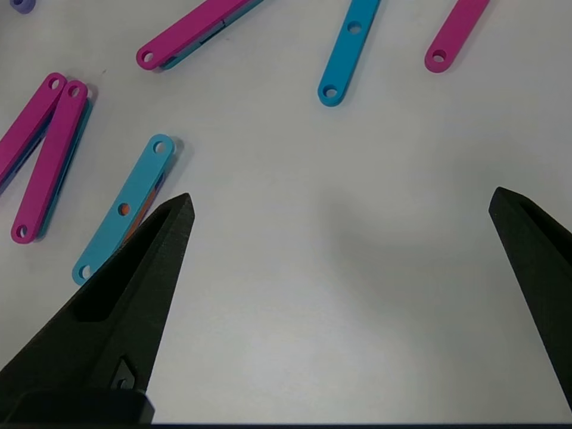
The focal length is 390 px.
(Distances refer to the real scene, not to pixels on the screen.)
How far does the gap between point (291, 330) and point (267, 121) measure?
0.145 metres

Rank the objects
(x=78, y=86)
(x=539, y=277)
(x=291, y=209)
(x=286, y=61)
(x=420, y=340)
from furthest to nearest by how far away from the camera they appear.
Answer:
1. (x=78, y=86)
2. (x=286, y=61)
3. (x=291, y=209)
4. (x=420, y=340)
5. (x=539, y=277)

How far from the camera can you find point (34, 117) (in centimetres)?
31.0

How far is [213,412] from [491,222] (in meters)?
0.211

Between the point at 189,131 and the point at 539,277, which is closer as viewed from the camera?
the point at 539,277

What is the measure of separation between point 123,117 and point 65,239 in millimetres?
101

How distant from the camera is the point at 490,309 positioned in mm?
220

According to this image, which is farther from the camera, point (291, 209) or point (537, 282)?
point (291, 209)

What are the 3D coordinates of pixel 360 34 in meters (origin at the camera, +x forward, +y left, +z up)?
(0.267, -0.052, 0.125)

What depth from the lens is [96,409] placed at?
6.3cm

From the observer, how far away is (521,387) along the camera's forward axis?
0.208 meters

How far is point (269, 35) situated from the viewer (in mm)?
291

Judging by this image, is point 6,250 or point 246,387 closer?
point 246,387

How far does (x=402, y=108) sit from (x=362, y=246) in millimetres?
98

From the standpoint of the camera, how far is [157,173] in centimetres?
27.7

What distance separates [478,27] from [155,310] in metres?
0.273

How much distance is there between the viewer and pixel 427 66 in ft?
0.840

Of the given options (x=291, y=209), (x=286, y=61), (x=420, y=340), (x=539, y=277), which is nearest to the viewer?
(x=539, y=277)

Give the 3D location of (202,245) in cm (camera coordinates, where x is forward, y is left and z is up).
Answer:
(27.1, 5.7, -2.1)

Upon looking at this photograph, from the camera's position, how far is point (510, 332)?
0.215 m

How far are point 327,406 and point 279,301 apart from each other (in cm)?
6.9

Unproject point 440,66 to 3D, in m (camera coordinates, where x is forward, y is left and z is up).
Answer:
(0.251, -0.103, 0.098)

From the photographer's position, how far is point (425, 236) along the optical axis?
0.779 ft
